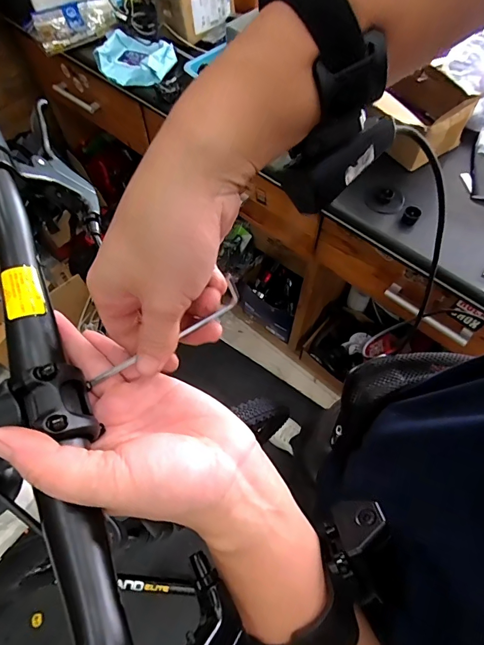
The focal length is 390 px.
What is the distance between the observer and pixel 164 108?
902 mm

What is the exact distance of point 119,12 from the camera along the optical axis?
105.0 cm

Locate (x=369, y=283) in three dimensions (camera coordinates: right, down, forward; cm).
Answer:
(28.7, -8.7, 88.8)

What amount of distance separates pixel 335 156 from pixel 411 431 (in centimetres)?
22.5

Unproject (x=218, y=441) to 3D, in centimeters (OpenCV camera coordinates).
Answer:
(-1.3, 6.5, 21.6)

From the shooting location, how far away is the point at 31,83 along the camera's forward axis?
130.4 cm

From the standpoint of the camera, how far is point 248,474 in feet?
0.714

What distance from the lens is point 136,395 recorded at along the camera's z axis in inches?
9.57

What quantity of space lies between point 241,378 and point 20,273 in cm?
131.2

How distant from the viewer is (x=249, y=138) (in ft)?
0.601

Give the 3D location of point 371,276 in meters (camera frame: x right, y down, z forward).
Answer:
(0.286, -0.102, 0.869)

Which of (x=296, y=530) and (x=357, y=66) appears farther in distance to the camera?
(x=296, y=530)

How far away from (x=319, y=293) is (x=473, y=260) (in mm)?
534

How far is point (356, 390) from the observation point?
0.445 m

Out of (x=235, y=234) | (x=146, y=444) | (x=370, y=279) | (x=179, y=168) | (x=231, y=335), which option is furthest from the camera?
(x=231, y=335)

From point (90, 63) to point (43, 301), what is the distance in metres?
1.037

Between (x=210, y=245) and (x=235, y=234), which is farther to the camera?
(x=235, y=234)

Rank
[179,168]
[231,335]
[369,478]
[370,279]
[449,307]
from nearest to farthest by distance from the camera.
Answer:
[179,168]
[369,478]
[449,307]
[370,279]
[231,335]

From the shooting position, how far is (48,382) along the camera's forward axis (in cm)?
20.6

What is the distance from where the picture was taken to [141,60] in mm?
953

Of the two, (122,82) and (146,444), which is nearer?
(146,444)

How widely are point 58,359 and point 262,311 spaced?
3.762ft

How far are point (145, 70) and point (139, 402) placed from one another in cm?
94.8
